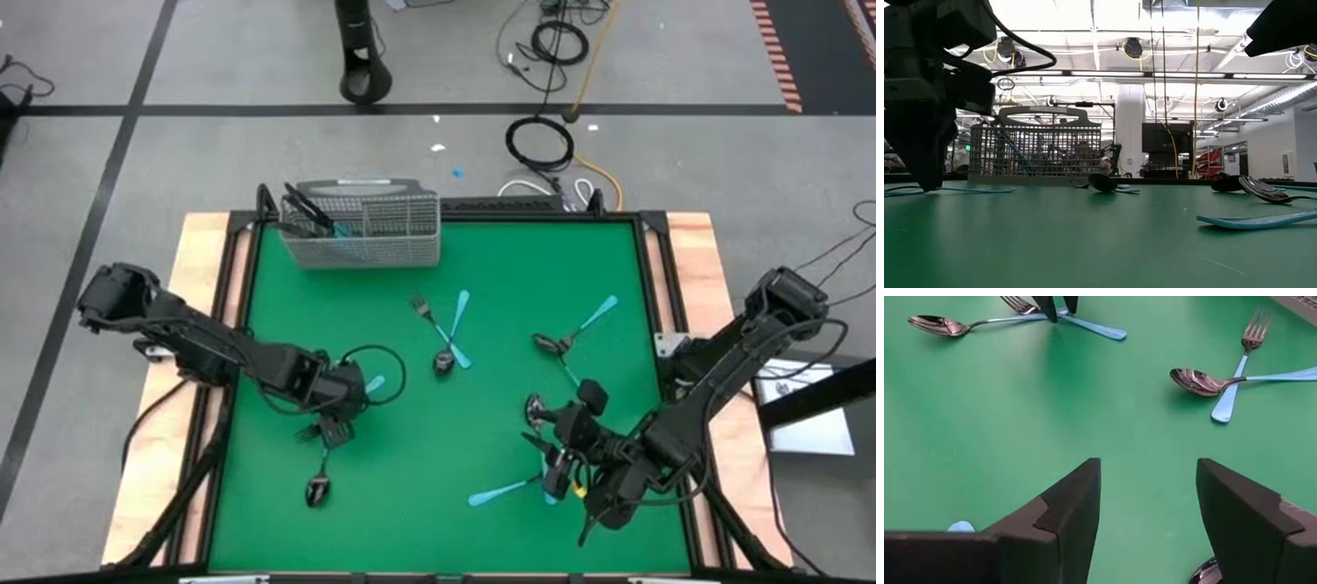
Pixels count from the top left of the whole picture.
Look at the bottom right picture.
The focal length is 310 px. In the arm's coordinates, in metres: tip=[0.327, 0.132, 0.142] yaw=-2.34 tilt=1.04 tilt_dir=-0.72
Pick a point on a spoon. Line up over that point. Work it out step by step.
Spoon: at (939, 325)
Where the gripper would land: (1149, 568)
Gap right in the picture ~ -0.247 m
Gap up in the picture ~ 0.269 m
Picture right, in the arm's axes = (cos(yaw), sin(yaw)) = (cos(-2.34), sin(-2.34)) = (-0.696, -0.718)
Picture up, in the arm's axes = (-sin(yaw), cos(yaw)) = (0.718, -0.696)
Move = gap right * picture right + gap up * picture up = -0.247 * (-0.696, -0.718) + 0.269 * (0.718, -0.696) = (0.365, -0.010) m
Goal = tip + move = (0.327, 0.132) + (0.365, -0.010) = (0.692, 0.122) m
Distance to move = sqrt(0.365**2 + (-0.010)**2) = 0.365 m
Already lined up (within 0.02 m)? 0.365 >= 0.02, so no
